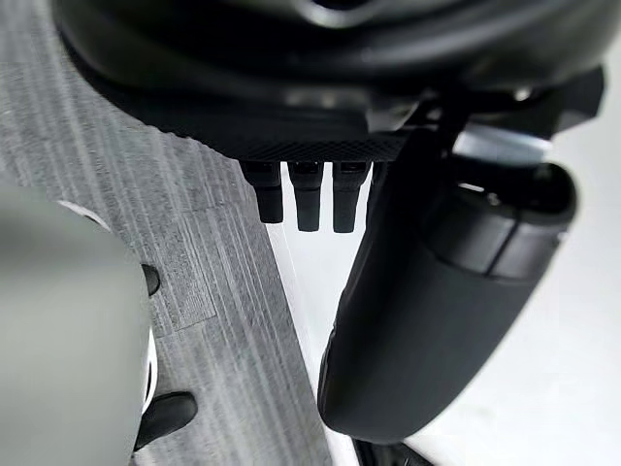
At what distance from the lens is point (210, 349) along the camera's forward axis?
57.5 cm

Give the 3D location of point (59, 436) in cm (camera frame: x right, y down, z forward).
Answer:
(-8.7, 6.2, 9.2)

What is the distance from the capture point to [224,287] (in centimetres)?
59.0

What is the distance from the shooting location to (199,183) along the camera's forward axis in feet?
1.874

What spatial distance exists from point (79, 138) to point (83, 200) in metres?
0.105

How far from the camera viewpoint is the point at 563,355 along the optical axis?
0.192 meters

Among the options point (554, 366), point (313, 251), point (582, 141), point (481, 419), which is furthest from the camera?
point (313, 251)

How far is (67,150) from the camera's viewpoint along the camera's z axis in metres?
0.476

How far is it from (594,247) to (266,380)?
0.613m

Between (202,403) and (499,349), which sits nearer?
(499,349)

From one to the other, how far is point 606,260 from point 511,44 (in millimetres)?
179

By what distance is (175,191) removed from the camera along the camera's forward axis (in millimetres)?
551

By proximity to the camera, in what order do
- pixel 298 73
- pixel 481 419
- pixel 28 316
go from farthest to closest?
1. pixel 481 419
2. pixel 28 316
3. pixel 298 73

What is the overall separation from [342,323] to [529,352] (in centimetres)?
22.1

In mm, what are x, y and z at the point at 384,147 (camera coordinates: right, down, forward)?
(14, -24, 69)

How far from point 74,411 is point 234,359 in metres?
0.538

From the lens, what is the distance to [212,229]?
0.582 m

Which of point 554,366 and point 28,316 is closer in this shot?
point 28,316

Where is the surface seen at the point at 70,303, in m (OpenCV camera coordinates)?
(-0.088, 0.019, 0.099)

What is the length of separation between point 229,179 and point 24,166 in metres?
0.317

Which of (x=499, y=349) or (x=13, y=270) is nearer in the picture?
(x=13, y=270)

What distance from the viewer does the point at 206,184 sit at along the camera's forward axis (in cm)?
57.7

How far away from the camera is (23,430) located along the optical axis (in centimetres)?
8.1
